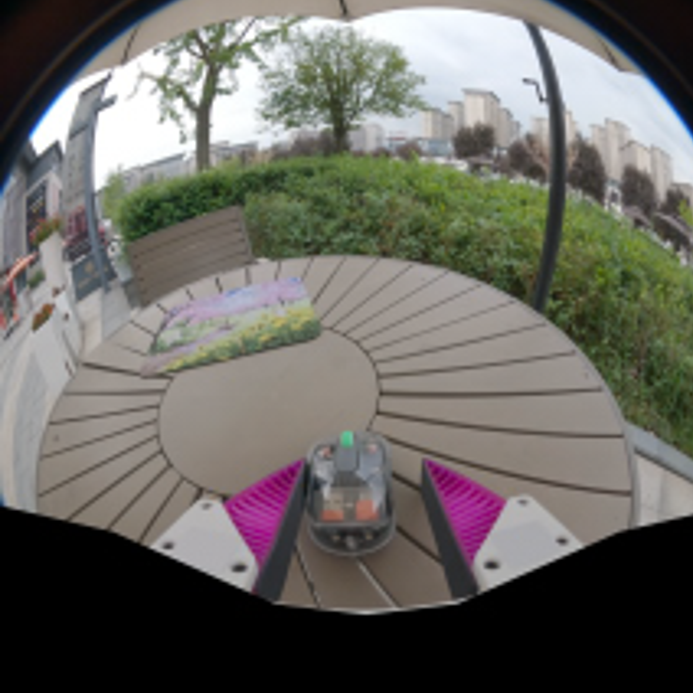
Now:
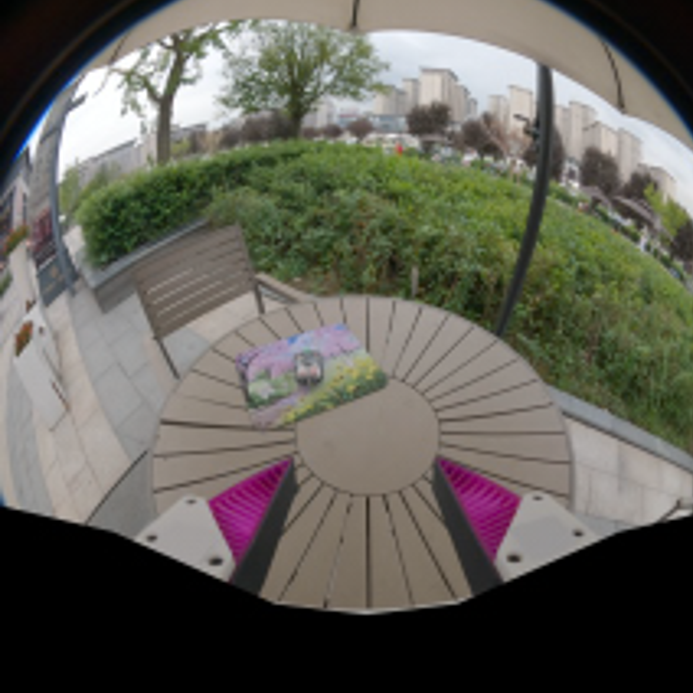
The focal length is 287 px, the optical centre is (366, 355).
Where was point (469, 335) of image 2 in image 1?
[469, 292]
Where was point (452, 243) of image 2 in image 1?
[484, 239]
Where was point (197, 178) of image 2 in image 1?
[233, 185]
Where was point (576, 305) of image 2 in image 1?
[623, 310]
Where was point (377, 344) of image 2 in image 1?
[329, 297]
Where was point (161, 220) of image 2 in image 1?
hidden
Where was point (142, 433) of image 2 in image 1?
hidden
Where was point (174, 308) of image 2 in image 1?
[165, 285]
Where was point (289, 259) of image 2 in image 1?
hidden
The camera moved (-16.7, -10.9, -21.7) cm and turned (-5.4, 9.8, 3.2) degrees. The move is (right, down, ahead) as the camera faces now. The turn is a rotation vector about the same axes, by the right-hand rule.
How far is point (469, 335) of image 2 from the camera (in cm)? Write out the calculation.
Match in image 1: (469, 292)
Lens distortion: small
Without the rotation = (469, 292) rotated by (5.4, -9.8, -3.2) degrees = (414, 262)
Shift in y = 262 - 335 = -73 px
Pixels from centre = 262 - 355 = -93 px
Depth = (focal length * move down - pixels from centre * move ahead) / shift = (287 * (-10.9) - (-93) * (-21.7)) / (-73) = (-3128.3 - 2018.1) / (-73) = -5146.4 / (-73) = 70.5 cm
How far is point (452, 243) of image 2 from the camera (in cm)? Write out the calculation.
Match in image 1: (484, 239)
Lens distortion: too large to triangulate
Depth by eye ≈ 170.4 cm
